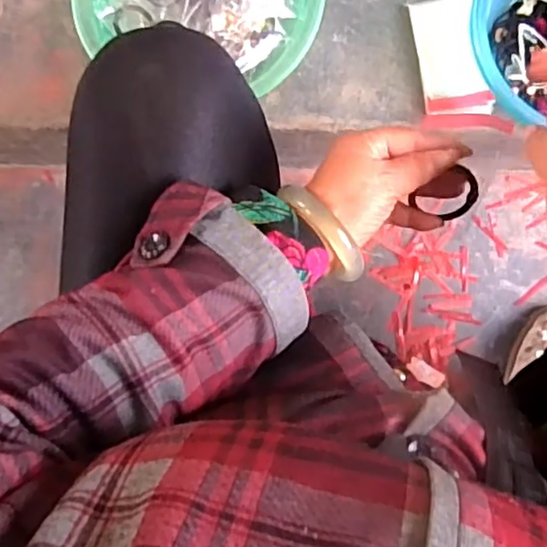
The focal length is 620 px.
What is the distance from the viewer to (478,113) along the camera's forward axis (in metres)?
0.621

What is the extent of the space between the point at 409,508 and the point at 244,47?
0.507 metres

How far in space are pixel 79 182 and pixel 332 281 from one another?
457 mm

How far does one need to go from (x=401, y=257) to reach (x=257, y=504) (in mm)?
608

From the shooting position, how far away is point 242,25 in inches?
23.14

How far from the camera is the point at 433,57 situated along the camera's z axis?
24.55 inches

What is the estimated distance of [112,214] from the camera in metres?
0.400

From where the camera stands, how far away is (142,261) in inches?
14.28

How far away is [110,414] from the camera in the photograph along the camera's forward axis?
320 millimetres

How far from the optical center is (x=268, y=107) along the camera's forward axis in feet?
2.091

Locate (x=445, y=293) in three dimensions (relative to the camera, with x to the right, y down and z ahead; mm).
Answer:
(221, 22, 799)

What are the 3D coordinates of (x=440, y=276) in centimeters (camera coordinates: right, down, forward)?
(21.5, 0.0, 79.8)

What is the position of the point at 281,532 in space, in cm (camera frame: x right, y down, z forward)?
(0.3, 8.6, 21.7)

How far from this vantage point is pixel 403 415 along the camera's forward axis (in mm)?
318

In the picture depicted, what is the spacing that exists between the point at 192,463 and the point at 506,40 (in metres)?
0.551

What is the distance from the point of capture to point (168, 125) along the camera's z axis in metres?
0.382
